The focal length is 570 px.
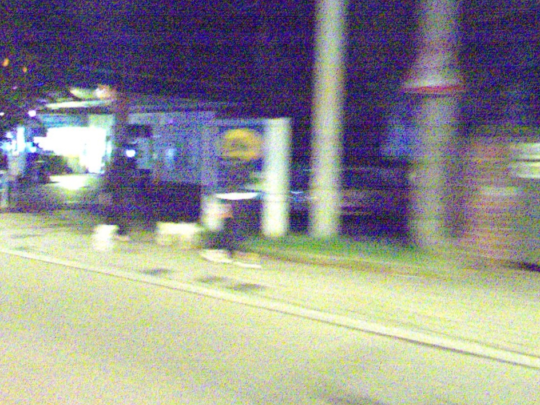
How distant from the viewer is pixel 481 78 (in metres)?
9.15

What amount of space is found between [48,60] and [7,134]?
267cm

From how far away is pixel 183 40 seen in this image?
34.9 m

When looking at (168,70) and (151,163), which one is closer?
(151,163)

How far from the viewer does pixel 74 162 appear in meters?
39.5

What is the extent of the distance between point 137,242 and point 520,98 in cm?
799

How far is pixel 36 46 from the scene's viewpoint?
19.7 metres

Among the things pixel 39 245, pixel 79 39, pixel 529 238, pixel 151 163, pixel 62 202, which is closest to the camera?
pixel 529 238

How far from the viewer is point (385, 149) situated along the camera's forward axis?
18.6 metres

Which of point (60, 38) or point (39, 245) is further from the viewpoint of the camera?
point (60, 38)

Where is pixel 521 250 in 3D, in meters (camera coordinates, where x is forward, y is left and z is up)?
(6.85, -3.00, -0.55)

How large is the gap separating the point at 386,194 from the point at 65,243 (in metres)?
8.38

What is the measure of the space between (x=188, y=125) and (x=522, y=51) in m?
23.6

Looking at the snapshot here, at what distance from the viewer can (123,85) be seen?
73.6 feet

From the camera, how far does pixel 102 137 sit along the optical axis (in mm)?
45843

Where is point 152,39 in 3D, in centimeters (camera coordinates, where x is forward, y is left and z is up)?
(3582, 752, 1015)

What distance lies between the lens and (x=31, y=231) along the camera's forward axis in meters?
12.7

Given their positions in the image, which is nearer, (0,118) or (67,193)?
(0,118)

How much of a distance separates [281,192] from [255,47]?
112 ft

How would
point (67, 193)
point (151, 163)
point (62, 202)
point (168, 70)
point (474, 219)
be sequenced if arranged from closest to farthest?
point (474, 219) < point (62, 202) < point (67, 193) < point (151, 163) < point (168, 70)

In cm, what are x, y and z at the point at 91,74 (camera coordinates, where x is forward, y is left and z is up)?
(2144, 682, 477)

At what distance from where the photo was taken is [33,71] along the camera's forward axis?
17.5 m

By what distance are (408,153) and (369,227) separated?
11.2 ft
